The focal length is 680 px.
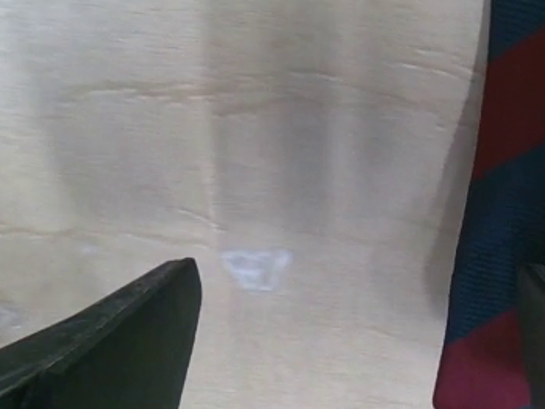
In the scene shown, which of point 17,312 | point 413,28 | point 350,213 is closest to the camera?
point 413,28

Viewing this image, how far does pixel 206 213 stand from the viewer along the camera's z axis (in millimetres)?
169

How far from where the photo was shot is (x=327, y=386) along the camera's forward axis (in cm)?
20.9

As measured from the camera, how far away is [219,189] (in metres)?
0.165

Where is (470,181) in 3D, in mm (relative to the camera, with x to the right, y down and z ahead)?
(48, -5, 159)

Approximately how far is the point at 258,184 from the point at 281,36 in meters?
0.038

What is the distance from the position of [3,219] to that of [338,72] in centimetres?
8.7

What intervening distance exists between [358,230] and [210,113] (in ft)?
0.159

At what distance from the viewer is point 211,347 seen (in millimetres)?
198

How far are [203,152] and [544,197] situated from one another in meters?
0.080

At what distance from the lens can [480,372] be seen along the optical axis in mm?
184

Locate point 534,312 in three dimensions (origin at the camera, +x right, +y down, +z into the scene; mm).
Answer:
(50, 21, 124)

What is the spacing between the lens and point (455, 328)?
179 mm

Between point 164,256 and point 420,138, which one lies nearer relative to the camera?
point 420,138

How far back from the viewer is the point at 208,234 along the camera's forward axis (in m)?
0.173

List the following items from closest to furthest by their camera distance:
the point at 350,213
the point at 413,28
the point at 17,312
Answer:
1. the point at 413,28
2. the point at 350,213
3. the point at 17,312

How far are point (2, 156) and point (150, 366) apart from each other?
65 mm

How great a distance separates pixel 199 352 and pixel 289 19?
0.338 ft

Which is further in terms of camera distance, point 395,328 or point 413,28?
point 395,328

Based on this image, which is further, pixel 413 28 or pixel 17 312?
pixel 17 312

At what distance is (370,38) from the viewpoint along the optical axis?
13.9 centimetres

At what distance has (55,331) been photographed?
109 mm

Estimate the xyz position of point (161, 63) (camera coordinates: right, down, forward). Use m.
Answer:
(-0.022, -0.030, 0.145)
